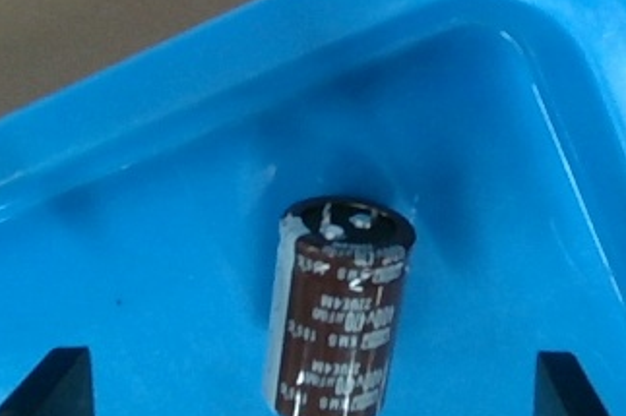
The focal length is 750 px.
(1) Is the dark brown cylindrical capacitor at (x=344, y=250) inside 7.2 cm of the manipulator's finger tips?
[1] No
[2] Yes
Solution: 2
